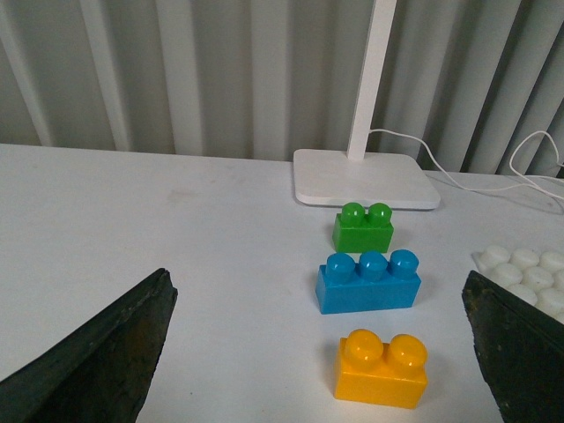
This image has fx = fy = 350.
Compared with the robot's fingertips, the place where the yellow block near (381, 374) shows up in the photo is lower.
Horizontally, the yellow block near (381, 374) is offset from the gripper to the right.
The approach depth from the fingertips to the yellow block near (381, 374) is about 9 cm.
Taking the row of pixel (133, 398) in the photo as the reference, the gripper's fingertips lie above it.
